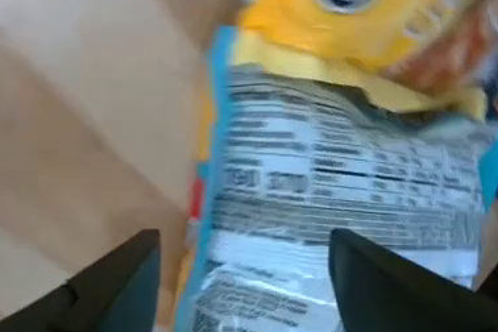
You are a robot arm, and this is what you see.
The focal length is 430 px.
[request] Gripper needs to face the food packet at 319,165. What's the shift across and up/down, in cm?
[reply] right 2.2, up 1.4
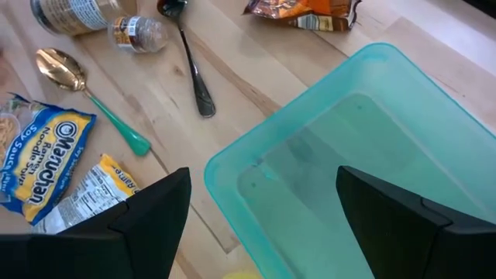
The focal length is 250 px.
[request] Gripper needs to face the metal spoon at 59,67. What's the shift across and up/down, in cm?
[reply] left 24.6, up 2.9
